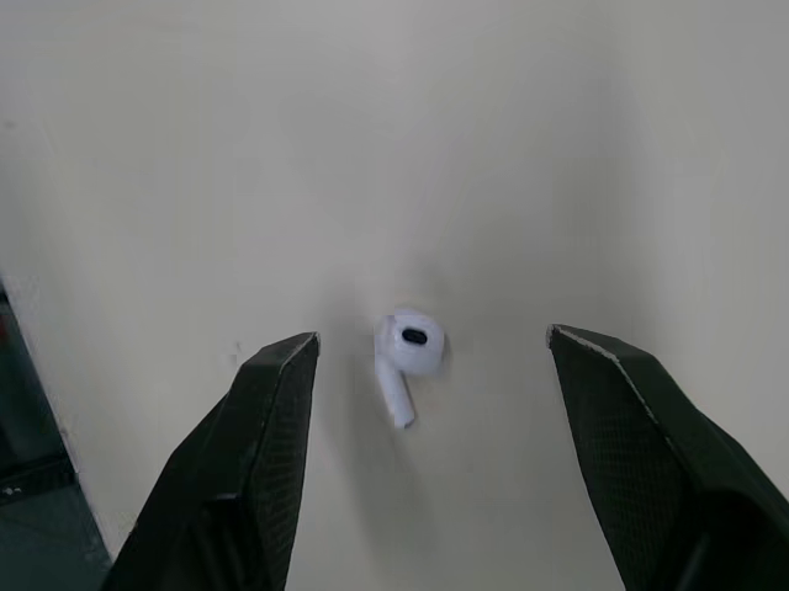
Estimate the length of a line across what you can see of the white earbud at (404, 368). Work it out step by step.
Actual span: about 1.7 cm
Edges: (375, 368), (438, 368)
Span in pixels = 438 - 375 = 63 px
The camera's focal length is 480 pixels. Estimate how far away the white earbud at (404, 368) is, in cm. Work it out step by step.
Distance = focal length * actual span / span in pixels = 480 * 1.7 / 63 = 13.0 cm
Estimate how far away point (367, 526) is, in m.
0.14
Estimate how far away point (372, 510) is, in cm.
13.8
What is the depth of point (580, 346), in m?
0.09
